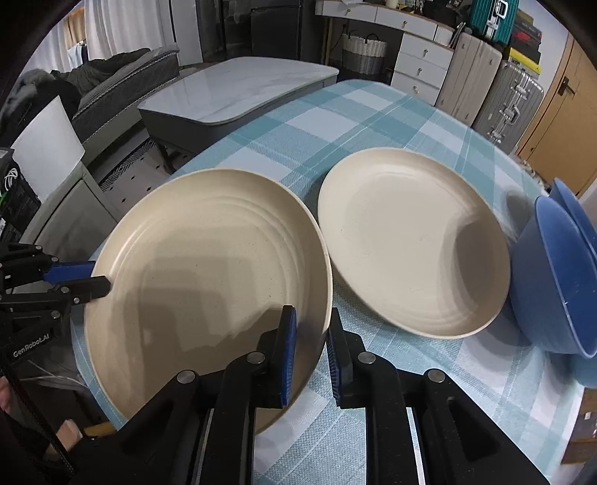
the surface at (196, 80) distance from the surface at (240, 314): 95.0 cm
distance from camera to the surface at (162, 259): 15.9 cm
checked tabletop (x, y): (392, 123)
